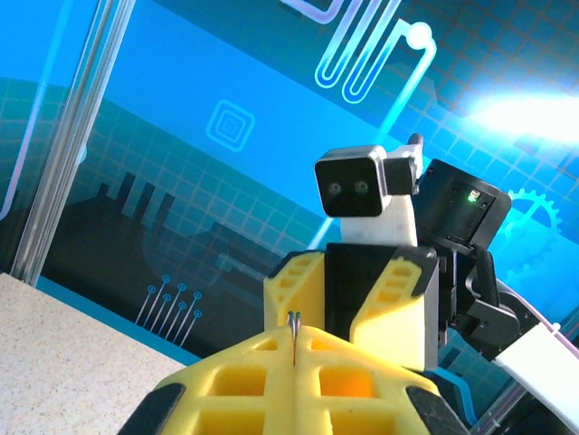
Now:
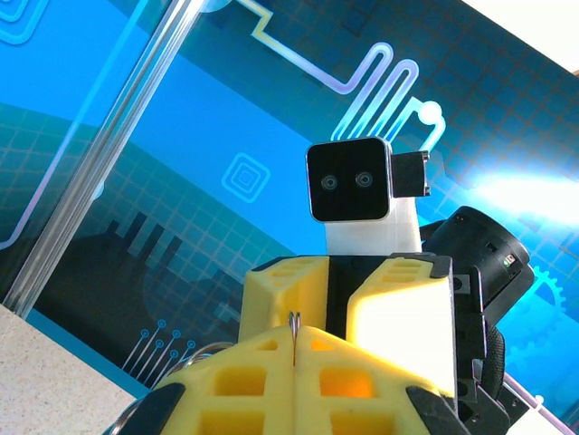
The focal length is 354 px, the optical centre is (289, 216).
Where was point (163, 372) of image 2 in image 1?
[174, 322]
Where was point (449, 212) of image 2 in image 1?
[442, 143]
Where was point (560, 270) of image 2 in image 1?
[557, 192]
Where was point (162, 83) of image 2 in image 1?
[128, 30]
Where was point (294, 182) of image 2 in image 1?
[280, 126]
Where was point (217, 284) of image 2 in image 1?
[215, 236]
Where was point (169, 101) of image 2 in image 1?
[139, 49]
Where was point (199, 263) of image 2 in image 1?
[194, 217]
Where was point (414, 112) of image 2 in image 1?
[402, 37]
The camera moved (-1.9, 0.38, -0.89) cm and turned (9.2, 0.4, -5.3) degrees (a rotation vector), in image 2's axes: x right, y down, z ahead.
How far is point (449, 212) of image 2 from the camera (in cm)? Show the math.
In image 1: (442, 143)
Lens distortion: small
Without the rotation = (442, 143) rotated by (-9.2, -0.4, 5.3) degrees = (440, 215)
Parallax in x = 440 − 449 = -9 px, too small to triangulate
Depth ≈ 63.6 cm
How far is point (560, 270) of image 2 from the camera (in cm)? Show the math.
In image 1: (557, 192)
Lens distortion: small
Without the rotation = (557, 192) rotated by (-9.2, -0.4, 5.3) degrees = (554, 274)
Parallax in x = 554 − 560 = -6 px, too small to triangulate
Depth ≈ 62.9 cm
